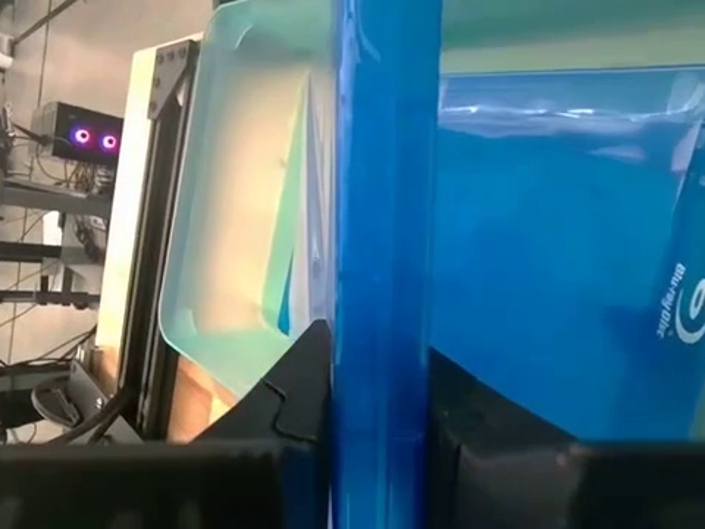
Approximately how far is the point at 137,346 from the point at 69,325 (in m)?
2.543

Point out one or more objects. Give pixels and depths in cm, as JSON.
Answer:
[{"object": "bright blue case", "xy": [385, 252], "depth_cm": 6.7}]

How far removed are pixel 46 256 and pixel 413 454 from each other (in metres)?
3.302

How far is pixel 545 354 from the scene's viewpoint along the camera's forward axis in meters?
0.176

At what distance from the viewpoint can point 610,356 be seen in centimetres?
16.4

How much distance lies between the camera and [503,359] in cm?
18.5

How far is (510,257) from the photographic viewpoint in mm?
185

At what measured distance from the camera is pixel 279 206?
11.47 inches

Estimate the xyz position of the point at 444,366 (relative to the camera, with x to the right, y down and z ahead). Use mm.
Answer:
(15, 17, 79)

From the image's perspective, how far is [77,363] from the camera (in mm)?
493

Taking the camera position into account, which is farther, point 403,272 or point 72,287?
point 72,287

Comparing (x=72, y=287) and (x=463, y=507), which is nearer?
(x=463, y=507)

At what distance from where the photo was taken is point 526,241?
182 mm

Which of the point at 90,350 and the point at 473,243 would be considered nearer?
the point at 473,243

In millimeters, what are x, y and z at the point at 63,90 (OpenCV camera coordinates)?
(-2193, -1324, 3414)

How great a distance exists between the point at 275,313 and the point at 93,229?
8.467 ft

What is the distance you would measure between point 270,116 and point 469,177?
0.148 meters

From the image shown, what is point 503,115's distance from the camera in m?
0.194
